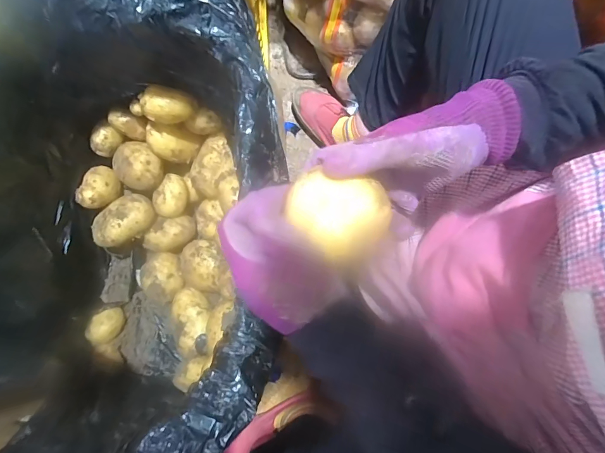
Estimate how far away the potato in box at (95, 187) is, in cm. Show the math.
Edges: (75, 190), (122, 190)
True size: about 7.9 cm
Size in the image = 122 - 75 = 47 px
Focal length: about 350 px
Distance = focal length * true size / size in the image = 350 * 7.9 / 47 = 58.8 cm
